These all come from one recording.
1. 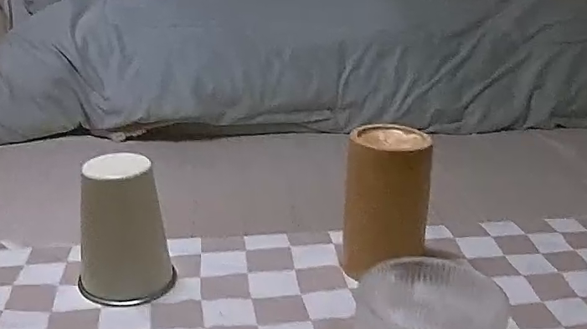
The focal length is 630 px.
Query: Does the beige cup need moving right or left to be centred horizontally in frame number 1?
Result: right
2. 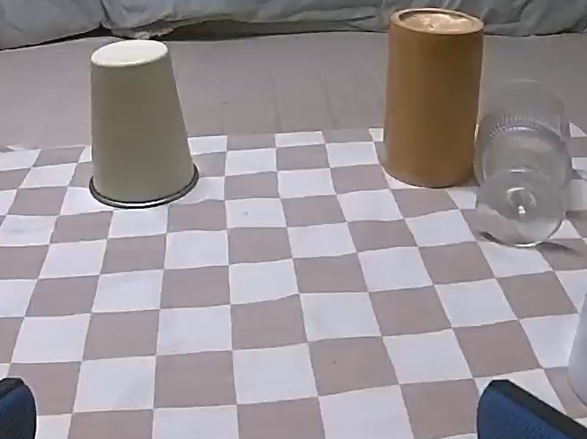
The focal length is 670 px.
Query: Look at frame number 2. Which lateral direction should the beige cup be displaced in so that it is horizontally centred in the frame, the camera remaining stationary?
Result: right
